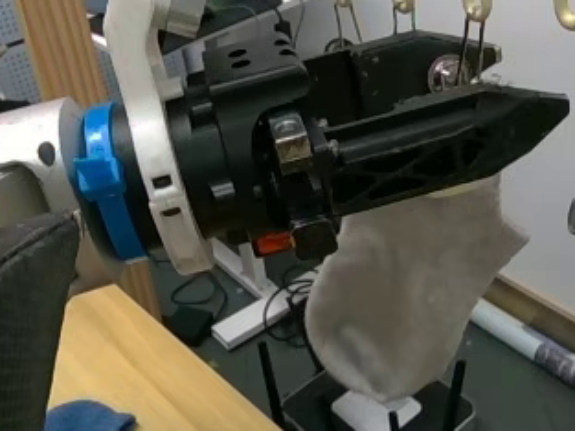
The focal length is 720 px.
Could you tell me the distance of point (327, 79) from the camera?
247 mm

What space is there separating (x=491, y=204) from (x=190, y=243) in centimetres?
12.0

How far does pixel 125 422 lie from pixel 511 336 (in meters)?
0.97

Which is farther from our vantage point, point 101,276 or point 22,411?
point 101,276

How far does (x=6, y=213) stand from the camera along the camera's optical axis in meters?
0.20

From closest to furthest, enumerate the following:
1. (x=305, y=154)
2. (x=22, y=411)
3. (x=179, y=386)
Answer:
(x=22, y=411) → (x=305, y=154) → (x=179, y=386)

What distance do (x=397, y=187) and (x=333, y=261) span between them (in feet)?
0.30

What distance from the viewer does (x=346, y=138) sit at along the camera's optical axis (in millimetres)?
204

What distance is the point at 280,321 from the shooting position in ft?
4.29

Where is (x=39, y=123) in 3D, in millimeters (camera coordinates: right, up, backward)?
(-74, 27, -208)

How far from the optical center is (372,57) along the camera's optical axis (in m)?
0.24

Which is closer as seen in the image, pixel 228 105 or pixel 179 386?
pixel 228 105

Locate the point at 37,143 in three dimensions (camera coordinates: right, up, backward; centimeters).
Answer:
(-7.1, 2.1, -20.1)

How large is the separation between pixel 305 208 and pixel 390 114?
0.04 meters

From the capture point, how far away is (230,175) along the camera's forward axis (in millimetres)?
201

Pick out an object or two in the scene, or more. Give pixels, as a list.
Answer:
- light grey sock [416,283]

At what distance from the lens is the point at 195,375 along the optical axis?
434mm

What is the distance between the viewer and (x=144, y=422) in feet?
1.34
